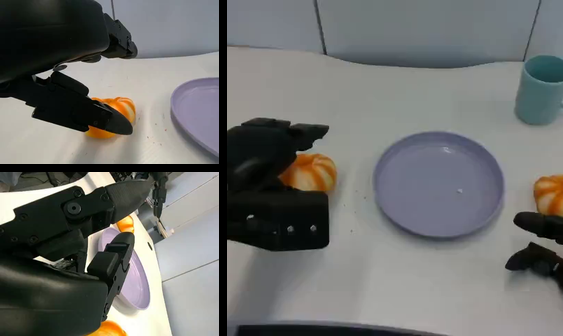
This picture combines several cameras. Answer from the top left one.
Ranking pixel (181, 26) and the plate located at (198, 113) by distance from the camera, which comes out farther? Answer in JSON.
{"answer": "pixel (181, 26)"}

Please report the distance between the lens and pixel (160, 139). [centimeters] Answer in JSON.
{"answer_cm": 21.7}

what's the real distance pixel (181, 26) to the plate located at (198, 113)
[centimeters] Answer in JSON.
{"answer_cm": 32.0}

